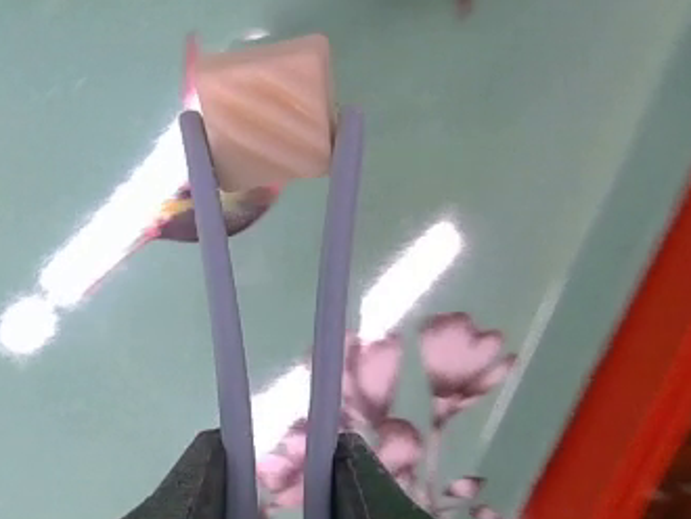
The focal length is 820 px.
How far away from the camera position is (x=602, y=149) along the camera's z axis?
0.724 feet

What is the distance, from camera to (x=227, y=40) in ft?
0.69

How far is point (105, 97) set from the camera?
211mm

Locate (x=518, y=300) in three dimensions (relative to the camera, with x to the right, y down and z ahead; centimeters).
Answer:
(4.7, 1.2, 23.1)

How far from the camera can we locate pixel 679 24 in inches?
8.40

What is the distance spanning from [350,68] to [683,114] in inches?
3.25

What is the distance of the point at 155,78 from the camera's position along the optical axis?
210 mm

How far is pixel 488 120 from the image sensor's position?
0.22 m

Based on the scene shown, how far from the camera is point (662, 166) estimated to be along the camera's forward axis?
213 millimetres

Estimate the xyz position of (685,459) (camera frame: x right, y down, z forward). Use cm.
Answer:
(8.9, 5.2, 21.5)

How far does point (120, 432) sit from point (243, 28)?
11.9 cm

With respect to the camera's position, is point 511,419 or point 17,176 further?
point 511,419

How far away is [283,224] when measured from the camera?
0.729ft

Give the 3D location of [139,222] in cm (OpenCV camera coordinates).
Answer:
(-5.6, -1.0, 22.0)

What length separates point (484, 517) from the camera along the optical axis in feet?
0.78

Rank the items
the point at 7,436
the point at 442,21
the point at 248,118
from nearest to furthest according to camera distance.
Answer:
the point at 248,118 → the point at 442,21 → the point at 7,436

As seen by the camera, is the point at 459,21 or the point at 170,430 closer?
the point at 459,21

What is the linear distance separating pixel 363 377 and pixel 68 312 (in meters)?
0.09

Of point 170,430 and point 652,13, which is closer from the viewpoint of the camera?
point 652,13

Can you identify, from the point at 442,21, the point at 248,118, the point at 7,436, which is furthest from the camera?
the point at 7,436

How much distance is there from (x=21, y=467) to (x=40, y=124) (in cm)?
10.4

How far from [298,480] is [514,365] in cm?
7.3
